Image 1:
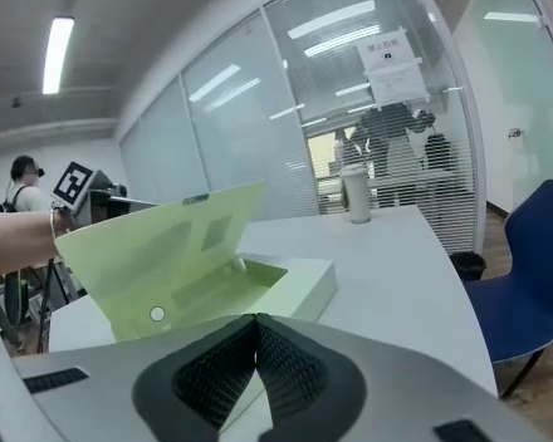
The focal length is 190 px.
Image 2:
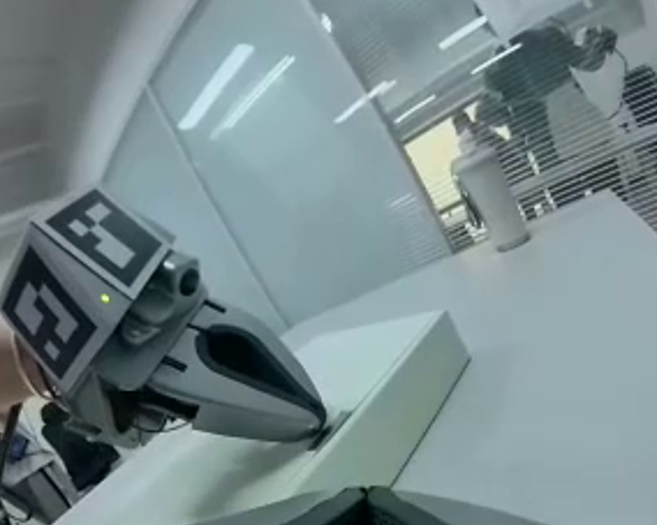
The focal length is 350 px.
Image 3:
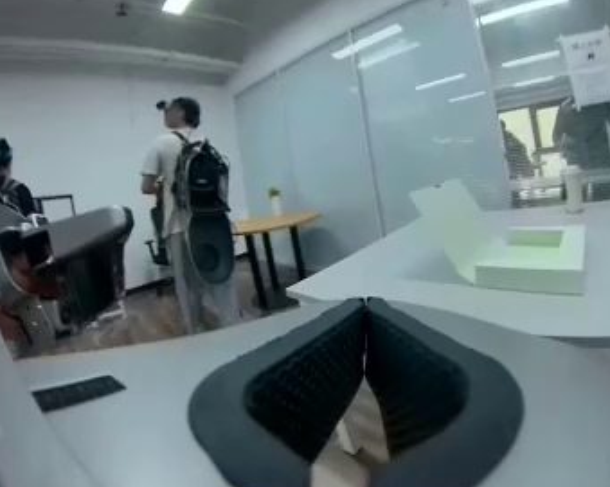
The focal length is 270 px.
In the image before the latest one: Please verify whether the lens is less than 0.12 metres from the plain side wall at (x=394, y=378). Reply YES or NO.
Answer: NO
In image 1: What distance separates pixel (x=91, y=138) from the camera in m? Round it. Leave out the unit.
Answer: 2.3
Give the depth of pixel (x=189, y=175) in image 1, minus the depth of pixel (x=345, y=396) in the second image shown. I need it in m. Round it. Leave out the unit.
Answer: 1.7
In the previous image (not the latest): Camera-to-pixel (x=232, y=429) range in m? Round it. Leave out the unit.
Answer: 0.2
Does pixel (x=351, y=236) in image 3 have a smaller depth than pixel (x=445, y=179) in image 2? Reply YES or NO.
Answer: NO
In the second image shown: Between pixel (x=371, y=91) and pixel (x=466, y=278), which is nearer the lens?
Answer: pixel (x=466, y=278)
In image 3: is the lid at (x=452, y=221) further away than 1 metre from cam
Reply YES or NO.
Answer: NO
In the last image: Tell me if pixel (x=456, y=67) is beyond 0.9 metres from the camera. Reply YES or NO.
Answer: YES
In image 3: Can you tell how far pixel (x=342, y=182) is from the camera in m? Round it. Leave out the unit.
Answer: 2.5
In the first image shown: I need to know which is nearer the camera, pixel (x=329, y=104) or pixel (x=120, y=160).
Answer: pixel (x=329, y=104)
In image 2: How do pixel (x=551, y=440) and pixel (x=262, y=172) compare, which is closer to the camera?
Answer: pixel (x=551, y=440)
